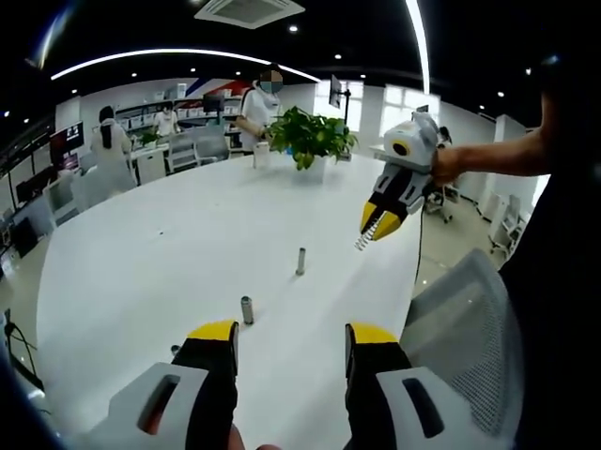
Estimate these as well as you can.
Estimate how far from the lens the bare pin seen at (300, 262) is.
36 cm
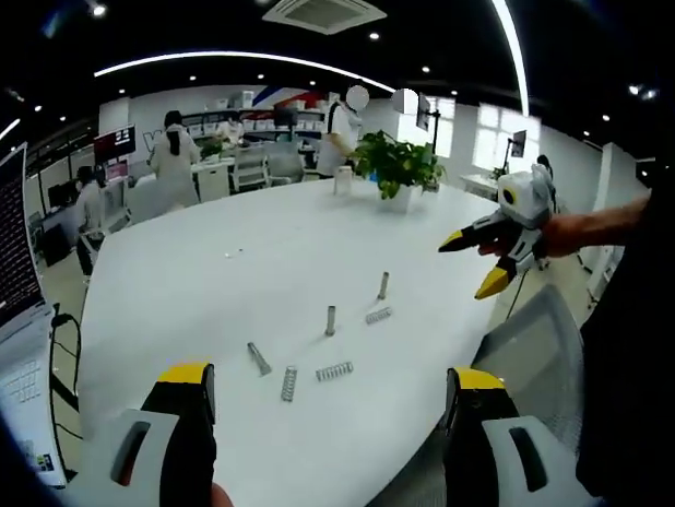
Estimate how far from the lens the potted plant seen at (398, 164) is.
82 cm
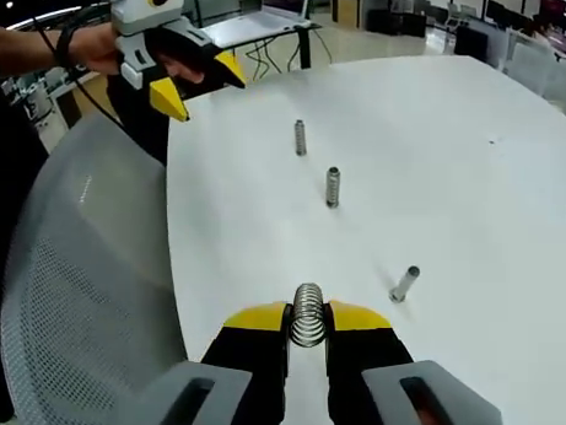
Estimate how far from the lens the bare pin seen at (403, 284) is.
21 cm
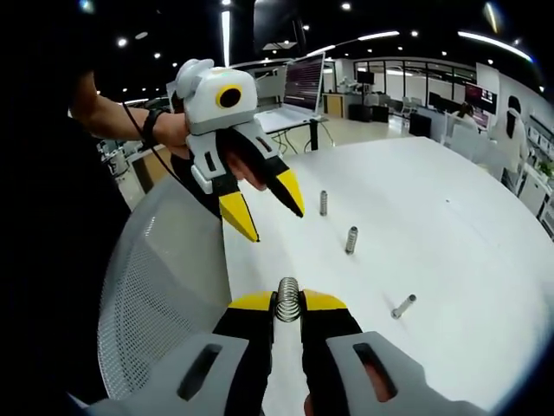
Estimate how far from the lens the spring seen at (288, 299) is.
11 cm
